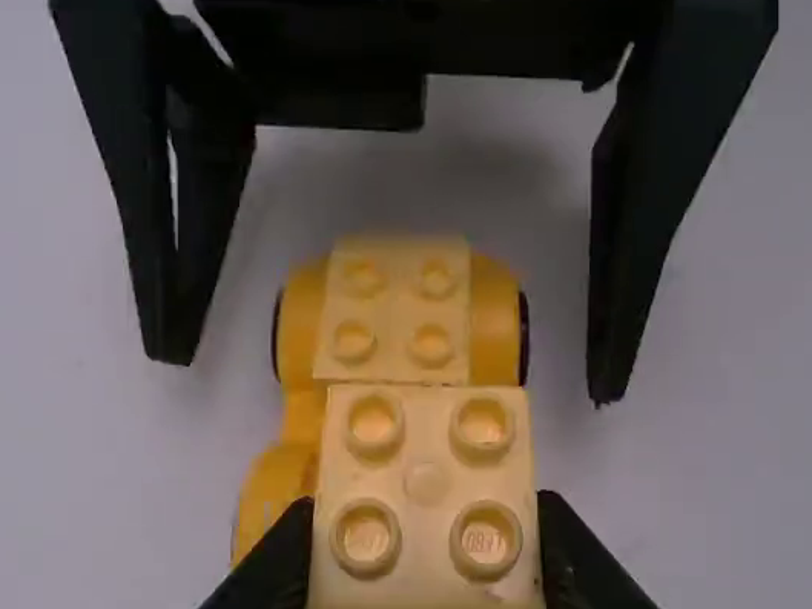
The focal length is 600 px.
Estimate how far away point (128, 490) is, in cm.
15.1
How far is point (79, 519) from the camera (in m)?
0.15
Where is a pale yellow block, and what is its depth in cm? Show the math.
Pixel: (427, 557)
Opposite edges: (313, 529), (536, 529)
Size in pixels = 536 - 313 = 223 px
True size ≈ 3.1 cm
Distance = focal length × true size / size in pixels = 600 × 3.1 / 223 = 8.3 cm
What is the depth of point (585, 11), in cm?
12.1
